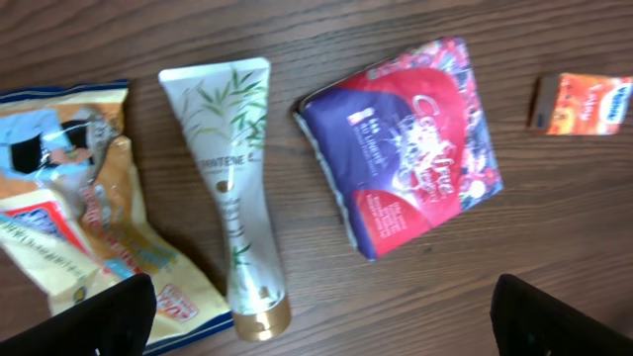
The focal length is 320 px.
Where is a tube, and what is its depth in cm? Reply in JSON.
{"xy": [216, 92], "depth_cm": 22.0}
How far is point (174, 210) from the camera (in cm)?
26.3
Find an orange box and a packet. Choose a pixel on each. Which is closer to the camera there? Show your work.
Orange box: pixel (584, 100), depth ≈ 27.6 cm
Packet: pixel (392, 124), depth ≈ 21.5 cm
Depths: 21.5 < 27.6
Closer to the camera: packet
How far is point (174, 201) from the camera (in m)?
0.262
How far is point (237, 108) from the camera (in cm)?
21.6
